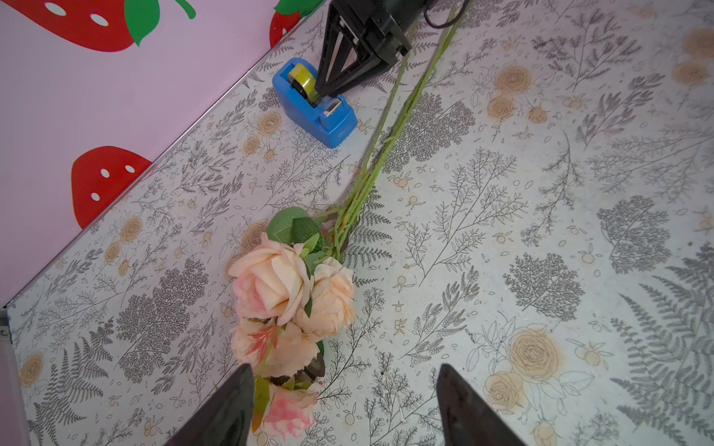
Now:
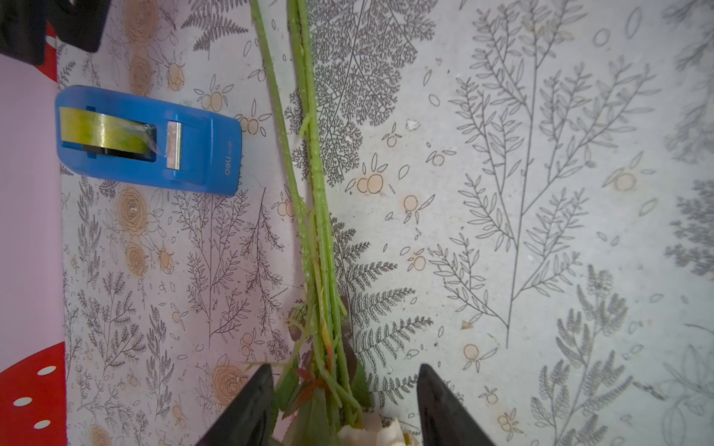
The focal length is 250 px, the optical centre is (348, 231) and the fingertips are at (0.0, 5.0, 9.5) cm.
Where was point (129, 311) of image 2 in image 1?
[223, 167]
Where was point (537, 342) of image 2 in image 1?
[434, 290]
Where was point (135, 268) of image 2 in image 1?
[247, 149]
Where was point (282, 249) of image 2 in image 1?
[339, 185]
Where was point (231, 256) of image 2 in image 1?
[309, 173]
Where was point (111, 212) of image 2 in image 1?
[256, 116]
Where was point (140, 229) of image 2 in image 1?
[266, 133]
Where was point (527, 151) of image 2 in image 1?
[471, 206]
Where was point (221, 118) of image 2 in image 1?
[353, 114]
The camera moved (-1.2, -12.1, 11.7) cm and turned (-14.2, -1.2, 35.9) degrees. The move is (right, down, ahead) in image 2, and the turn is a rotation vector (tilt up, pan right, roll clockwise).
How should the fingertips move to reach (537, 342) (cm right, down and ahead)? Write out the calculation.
Match in image 1: (434, 290)
Lens distortion: small
Without the rotation = (434, 290) rotated by (14.2, 1.2, -35.9) degrees = (439, 168)
Shift in y = 168 - 342 = -174 px
Pixels from centre = 168 - 231 = -63 px
Depth = (focal length × move down - pixels from centre × move ahead) / shift = (250 × (-12.1) - (-63) × 11.7) / (-174) = (-3025 - (-737.1)) / (-174) = -2287.9 / (-174) = 13.1 cm
Right of the camera ≈ 10.0 cm
Down from the camera ≈ 5.5 cm
From the fingertips = (right, down, depth) - fingertips = (10.0, 5.5, 13.1) - (0.0, 5.0, 9.5) = (10.0, 0.5, 3.6) cm
If I closed now, would that point be between the fingertips? no
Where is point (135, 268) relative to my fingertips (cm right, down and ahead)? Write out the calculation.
Match in image 1: (247, 149)
Lens distortion: small, but non-square pixels can throw off triangulation
Estimated depth ≈ 22.8 cm
Right of the camera ≈ -19.4 cm
Down from the camera ≈ 3.2 cm
From the fingertips = (right, down, depth) - fingertips = (-19.4, 3.2, 22.8) - (0.0, 5.0, 9.5) = (-19.4, -1.8, 13.3) cm
If I closed now, would that point be between the fingertips? no
